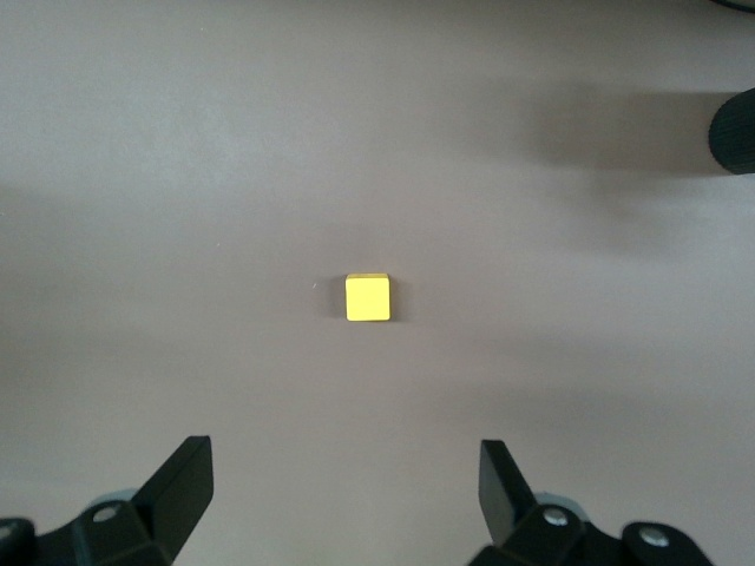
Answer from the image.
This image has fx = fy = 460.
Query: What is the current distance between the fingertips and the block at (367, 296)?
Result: Approx. 14.5 inches
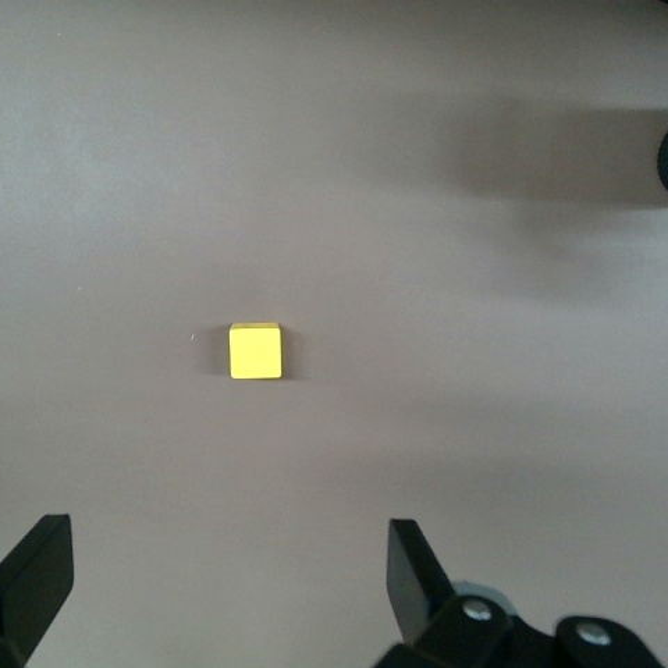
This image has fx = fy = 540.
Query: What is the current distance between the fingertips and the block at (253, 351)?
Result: Approx. 14.5 inches
